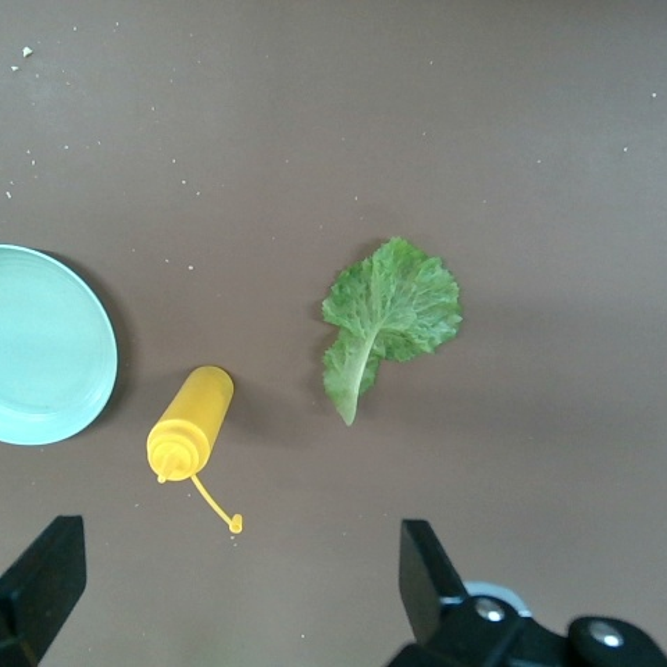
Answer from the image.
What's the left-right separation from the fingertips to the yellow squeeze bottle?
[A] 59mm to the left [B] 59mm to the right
[A]
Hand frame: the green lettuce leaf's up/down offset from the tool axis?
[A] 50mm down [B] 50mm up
[B]
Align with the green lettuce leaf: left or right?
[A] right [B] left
[A]
